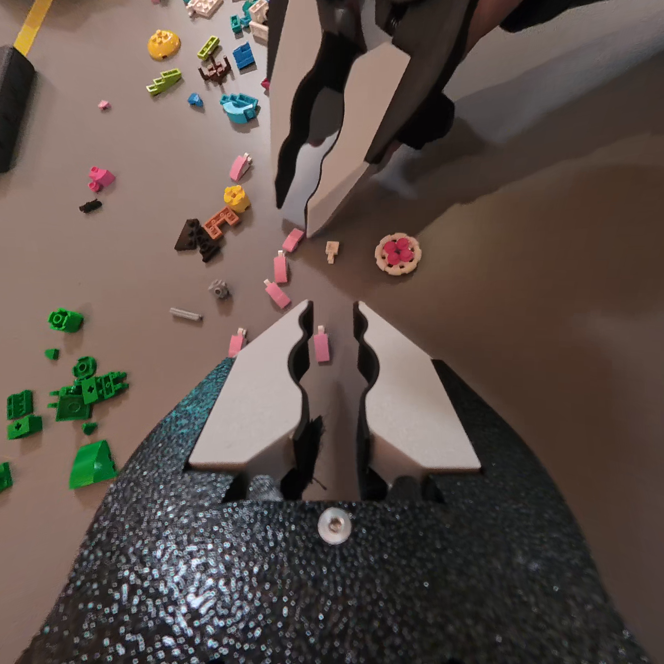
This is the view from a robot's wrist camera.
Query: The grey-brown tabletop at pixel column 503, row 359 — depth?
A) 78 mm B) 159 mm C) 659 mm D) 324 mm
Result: B) 159 mm
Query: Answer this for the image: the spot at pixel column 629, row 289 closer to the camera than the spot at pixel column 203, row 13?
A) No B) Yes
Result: B) Yes
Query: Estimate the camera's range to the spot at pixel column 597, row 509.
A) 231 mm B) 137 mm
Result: B) 137 mm
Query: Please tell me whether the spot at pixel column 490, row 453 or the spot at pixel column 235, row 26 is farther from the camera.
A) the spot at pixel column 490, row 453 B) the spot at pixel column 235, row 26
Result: B) the spot at pixel column 235, row 26
